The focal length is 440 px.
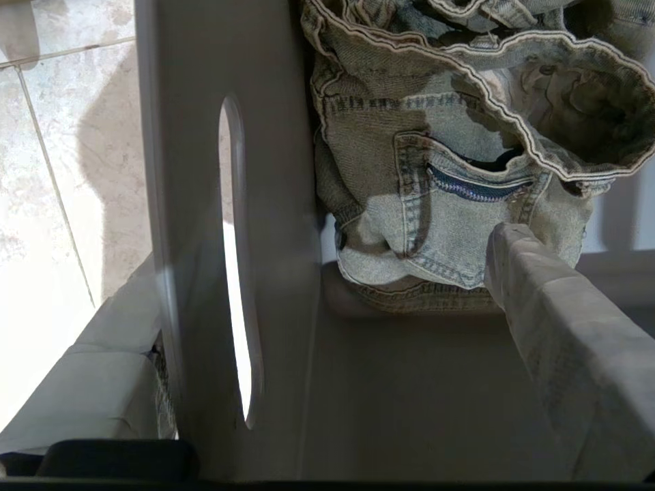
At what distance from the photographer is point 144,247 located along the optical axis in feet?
1.311

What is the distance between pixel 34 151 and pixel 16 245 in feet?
0.296

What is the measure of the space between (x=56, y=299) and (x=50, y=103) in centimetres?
17.9

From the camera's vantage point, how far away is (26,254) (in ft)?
1.312

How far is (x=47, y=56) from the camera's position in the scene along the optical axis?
369 millimetres

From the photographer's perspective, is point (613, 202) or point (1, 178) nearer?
point (613, 202)

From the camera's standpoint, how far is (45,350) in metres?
0.418

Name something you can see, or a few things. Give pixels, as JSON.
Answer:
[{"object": "denim", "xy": [463, 226]}]

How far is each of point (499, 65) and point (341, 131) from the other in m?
0.088

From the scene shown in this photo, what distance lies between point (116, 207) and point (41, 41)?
0.151m

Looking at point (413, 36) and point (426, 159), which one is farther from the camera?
point (426, 159)

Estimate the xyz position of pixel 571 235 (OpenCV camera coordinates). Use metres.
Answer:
(0.140, -0.006, 0.259)

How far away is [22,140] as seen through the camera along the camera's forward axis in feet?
1.251

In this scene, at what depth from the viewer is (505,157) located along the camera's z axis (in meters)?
0.247

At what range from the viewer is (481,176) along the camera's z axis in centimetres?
25.3

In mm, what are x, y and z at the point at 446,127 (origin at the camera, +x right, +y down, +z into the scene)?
(65, -65, 246)

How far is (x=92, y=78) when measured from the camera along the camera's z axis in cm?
37.4

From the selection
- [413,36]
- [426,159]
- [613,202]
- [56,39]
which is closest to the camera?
[413,36]
